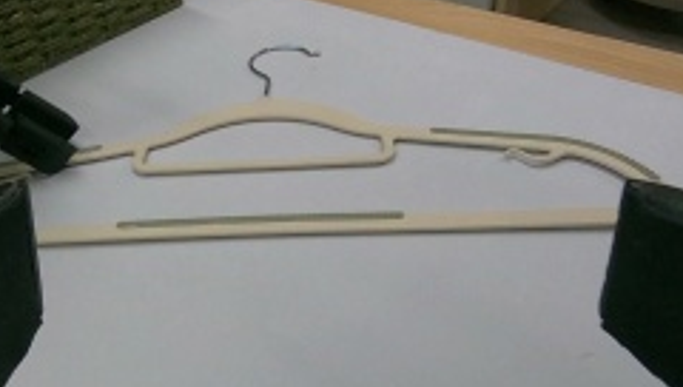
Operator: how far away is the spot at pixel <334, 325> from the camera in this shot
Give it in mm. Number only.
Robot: 271
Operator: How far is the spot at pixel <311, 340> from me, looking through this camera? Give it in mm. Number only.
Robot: 265
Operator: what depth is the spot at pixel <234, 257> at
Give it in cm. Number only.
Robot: 30.2
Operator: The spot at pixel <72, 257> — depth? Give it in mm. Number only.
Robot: 300
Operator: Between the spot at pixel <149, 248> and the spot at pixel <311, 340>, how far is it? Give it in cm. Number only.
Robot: 9.9
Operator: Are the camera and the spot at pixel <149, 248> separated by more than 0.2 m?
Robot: yes
